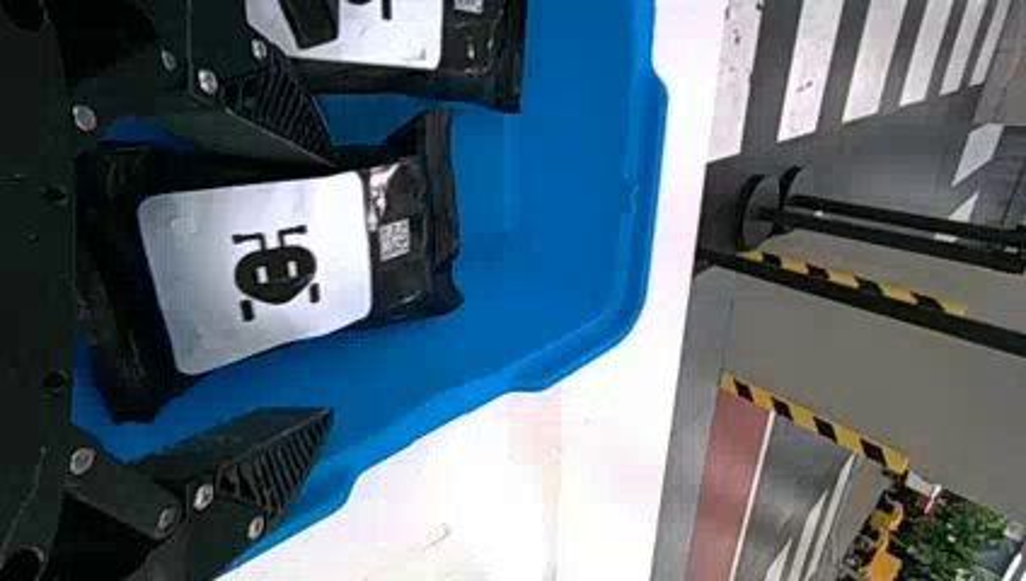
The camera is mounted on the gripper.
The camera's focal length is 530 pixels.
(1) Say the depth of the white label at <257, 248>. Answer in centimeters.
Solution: Approx. 16.5 cm
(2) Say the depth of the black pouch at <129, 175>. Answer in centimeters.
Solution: Approx. 14.6 cm
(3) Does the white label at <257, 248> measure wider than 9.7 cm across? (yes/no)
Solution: No
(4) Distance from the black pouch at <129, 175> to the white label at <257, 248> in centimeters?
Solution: Approx. 3.8 cm
